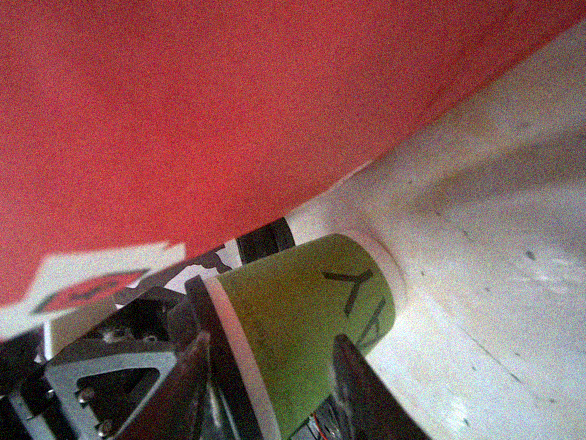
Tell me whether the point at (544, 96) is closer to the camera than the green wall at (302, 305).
yes
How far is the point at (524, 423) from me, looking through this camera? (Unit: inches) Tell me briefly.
About 4.8 in from the camera.
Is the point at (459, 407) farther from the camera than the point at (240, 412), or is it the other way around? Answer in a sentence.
The point at (459, 407) is further.
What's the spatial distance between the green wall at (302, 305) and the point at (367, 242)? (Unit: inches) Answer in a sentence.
It's about 2.4 in.
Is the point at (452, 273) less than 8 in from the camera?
yes
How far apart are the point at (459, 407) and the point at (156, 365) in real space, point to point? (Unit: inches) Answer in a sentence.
They're about 6.6 in apart.
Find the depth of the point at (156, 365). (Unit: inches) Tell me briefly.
Roughly 5.1 in.
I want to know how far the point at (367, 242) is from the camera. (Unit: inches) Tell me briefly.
6.1 in.
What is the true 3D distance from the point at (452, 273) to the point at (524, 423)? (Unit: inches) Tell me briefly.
roughly 2.6 in
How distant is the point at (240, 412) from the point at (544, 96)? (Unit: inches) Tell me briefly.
About 5.4 in, straight-line.
